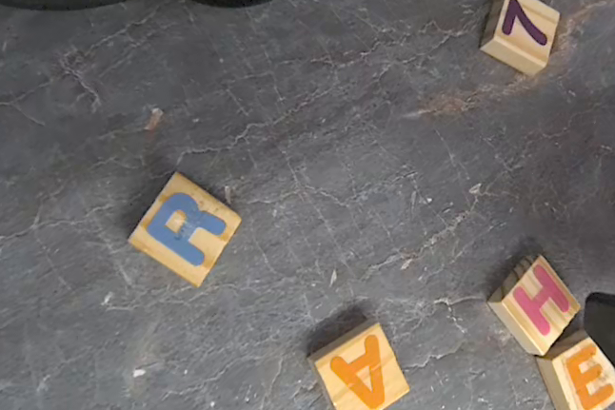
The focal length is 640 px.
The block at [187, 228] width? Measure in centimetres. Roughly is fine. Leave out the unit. 3
